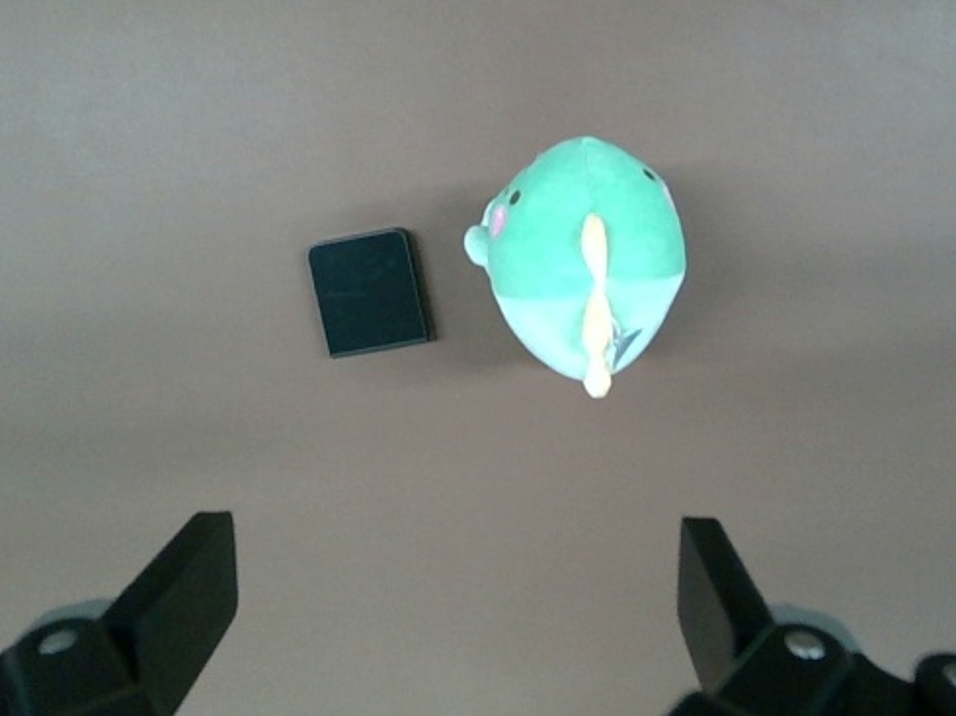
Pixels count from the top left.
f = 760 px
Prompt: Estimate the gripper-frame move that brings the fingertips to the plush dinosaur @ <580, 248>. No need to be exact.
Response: 4 cm to the right, 4 cm up, 20 cm forward.

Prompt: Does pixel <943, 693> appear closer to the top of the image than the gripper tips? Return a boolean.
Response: False.

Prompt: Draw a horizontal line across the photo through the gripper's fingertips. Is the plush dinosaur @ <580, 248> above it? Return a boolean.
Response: True.

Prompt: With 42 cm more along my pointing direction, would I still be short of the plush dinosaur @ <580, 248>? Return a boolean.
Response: False

